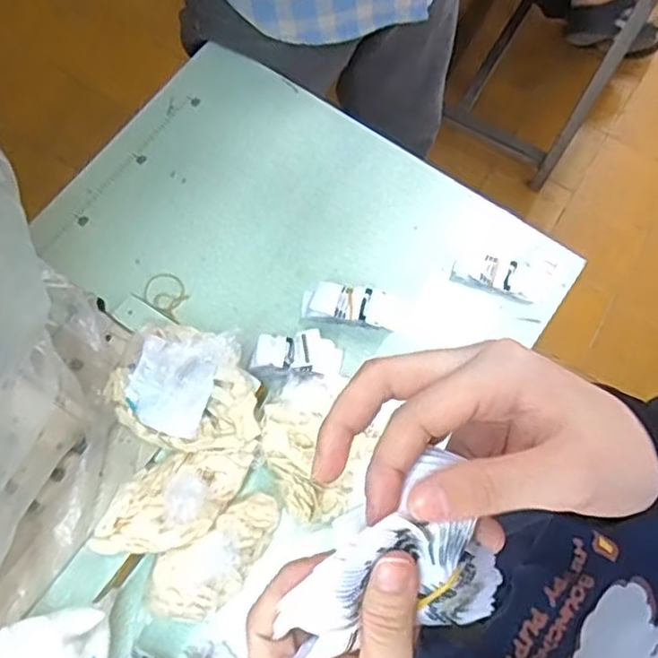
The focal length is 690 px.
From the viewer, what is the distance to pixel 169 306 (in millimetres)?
737

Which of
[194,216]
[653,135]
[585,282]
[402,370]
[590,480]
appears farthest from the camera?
[653,135]

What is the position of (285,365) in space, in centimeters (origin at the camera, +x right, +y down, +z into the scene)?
(-4.3, 3.6, 68.7)

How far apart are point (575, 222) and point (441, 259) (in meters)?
0.972

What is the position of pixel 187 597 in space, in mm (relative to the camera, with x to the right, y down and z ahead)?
(-124, 237, 605)

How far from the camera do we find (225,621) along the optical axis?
0.643 m

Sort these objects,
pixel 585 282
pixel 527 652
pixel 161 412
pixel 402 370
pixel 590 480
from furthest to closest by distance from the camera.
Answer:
pixel 585 282
pixel 161 412
pixel 527 652
pixel 402 370
pixel 590 480

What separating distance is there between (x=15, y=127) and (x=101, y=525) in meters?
1.317

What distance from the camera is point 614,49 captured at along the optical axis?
1.178 metres

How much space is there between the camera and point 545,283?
74.6 centimetres

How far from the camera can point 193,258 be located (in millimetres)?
757

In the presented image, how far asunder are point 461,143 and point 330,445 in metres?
1.465

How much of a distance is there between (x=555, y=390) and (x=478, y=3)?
68.84 inches

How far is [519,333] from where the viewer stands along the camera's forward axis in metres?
0.743

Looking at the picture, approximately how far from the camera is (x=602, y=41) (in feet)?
5.218

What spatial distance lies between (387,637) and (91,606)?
429mm

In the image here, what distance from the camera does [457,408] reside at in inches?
9.71

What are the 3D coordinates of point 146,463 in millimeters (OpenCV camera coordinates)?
(-175, 129, 657)

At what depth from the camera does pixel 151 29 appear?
1.800m

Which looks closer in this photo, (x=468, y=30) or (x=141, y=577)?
(x=141, y=577)

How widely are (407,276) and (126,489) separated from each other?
356 millimetres

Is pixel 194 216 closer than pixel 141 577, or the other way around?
pixel 141 577

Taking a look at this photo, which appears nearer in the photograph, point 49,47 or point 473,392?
point 473,392
